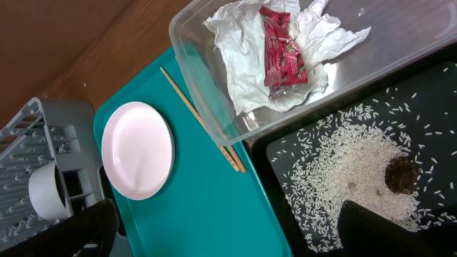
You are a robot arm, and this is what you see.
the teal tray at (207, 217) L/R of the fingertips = left
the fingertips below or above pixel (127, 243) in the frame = above
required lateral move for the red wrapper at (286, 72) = right
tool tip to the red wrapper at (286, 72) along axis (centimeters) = 22
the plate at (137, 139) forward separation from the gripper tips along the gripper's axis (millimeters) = 338
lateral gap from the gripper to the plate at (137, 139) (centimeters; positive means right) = -18
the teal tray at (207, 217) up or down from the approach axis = down
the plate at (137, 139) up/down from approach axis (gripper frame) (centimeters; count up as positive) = -14
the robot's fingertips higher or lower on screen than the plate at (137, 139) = lower
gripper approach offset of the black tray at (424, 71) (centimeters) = 20
